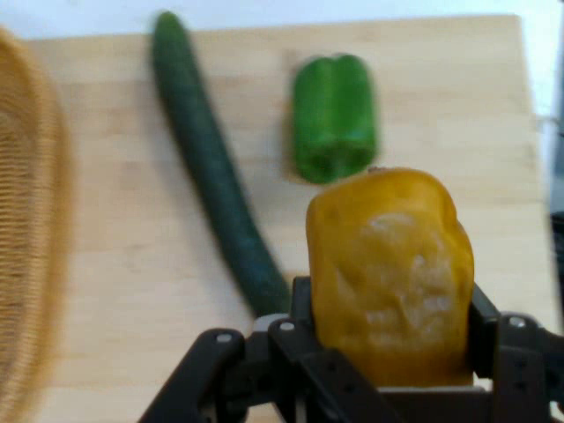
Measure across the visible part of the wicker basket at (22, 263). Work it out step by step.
Real size: about 23.4 cm
Edge pixels: (37, 67), (37, 404)
Size in the image = 404 - 67 = 337 px
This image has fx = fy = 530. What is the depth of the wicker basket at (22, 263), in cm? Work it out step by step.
Depth = focal length * real size / size in the image = 530 * 23.4 / 337 = 36.8 cm
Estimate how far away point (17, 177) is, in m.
0.41
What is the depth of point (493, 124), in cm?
41.1
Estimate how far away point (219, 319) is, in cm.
38.3
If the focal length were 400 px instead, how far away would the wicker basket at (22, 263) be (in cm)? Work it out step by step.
Depth = focal length * real size / size in the image = 400 * 23.4 / 337 = 27.8 cm
